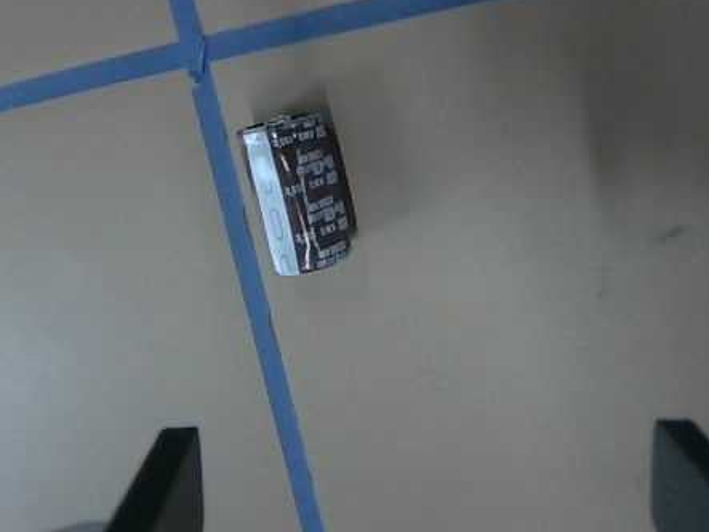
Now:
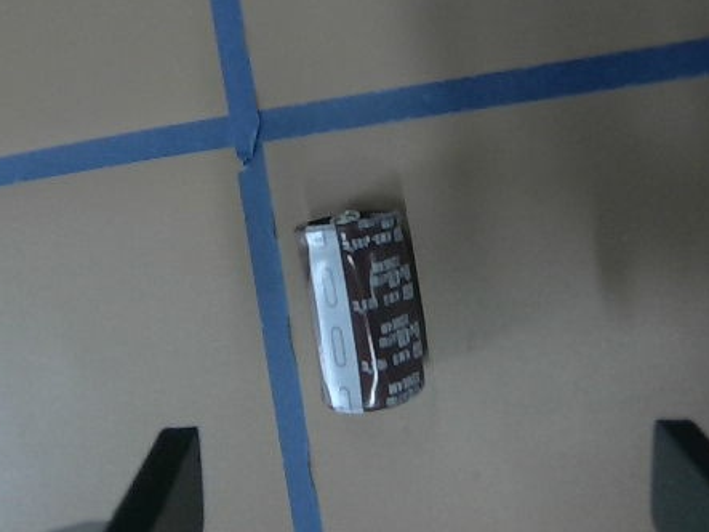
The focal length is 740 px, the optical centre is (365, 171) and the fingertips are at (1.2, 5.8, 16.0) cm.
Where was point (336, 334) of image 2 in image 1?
[274, 214]
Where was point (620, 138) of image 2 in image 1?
[498, 41]
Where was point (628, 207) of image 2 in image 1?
[508, 99]
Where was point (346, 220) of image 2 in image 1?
[276, 122]
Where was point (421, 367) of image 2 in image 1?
[347, 237]
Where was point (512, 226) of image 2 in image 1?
[417, 119]
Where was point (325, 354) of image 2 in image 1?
[268, 232]
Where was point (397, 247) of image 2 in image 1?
[319, 142]
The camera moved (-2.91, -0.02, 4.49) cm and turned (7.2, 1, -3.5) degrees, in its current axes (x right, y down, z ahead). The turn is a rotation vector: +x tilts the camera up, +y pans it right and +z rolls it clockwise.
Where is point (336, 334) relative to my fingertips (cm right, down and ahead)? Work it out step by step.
Match in image 1: (274, 214)
Lens distortion: small
Without the rotation = (274, 214) rotated by (-7.2, -1, 3.5) degrees = (254, 302)
Parallax in x = 254 − 336 = -82 px
Pixels from centre = 254 − 365 = -111 px
Depth = (focal length × move right − pixels from centre × move ahead) / parallax = (740 × (-2.91) − (-111) × 4.49) / (-82) = (-2153.4 − (-498.39)) / (-82) = -1655.01 / (-82) = 20.2 cm
Right of the camera = (x − centre x) × depth / focal length = (336 − 365) × 20.2 / 740 = -0.8 cm
Down from the camera = (y − centre y) × depth / focal length = (334 − 171) × 20.2 / 740 = 4.4 cm
From the fingertips = (right, down, depth) − fingertips = (-0.8, 4.4, 20.2) − (1.2, 5.8, 16.0) = (-2.0, -1.4, 4.2) cm
Would the fingertips close on that exact spot? no
